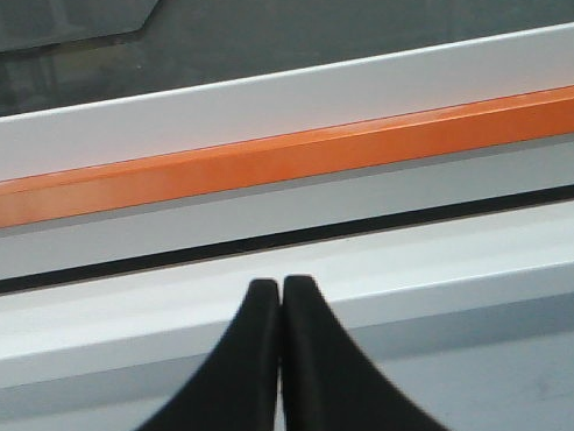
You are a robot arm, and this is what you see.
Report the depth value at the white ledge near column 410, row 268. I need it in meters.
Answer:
It's 0.322 m away.
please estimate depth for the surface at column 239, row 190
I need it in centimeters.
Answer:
Depth: 33.9 cm.
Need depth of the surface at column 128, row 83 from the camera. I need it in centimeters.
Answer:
102.9 cm or so.
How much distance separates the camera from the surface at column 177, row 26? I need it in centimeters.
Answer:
99.3 cm.
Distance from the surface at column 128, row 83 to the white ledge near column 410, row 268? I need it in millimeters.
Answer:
About 836 mm apart.
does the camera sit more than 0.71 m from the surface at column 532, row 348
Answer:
Nope.
